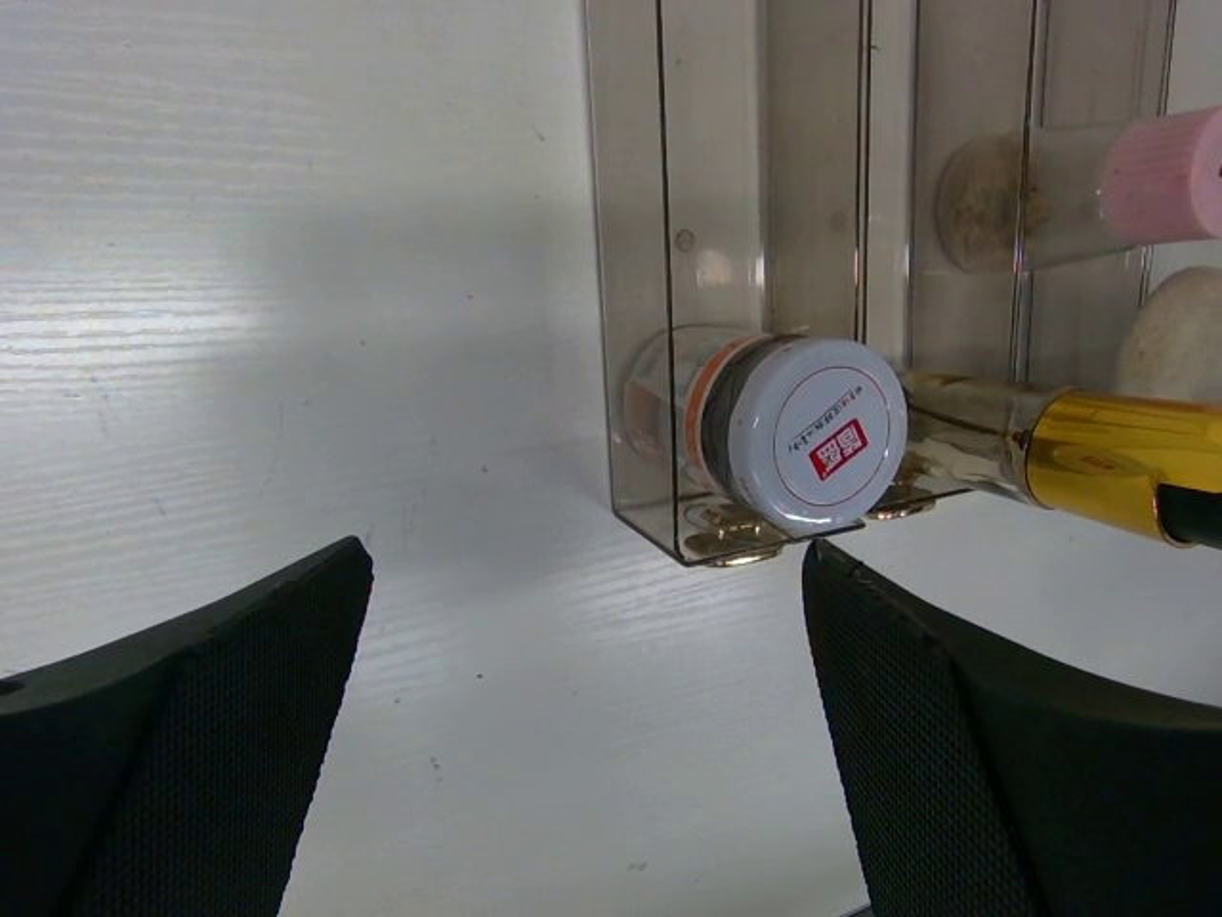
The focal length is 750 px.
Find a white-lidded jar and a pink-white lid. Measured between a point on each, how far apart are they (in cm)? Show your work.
White-lidded jar: at (791, 425), depth: about 22.6 cm
Pink-white lid: at (1165, 163), depth: about 26.5 cm
Offset in the image plane: about 17.3 cm
Depth offset = 26.5 - 22.6 = 3.9 cm
Total distance = sqrt(offset in the image plane^2 + depth offset^2) = sqrt(17.3^2 + 3.9^2) = 17.7 cm
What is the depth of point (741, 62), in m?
0.301
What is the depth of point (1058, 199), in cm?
30.8
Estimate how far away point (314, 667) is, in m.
0.121
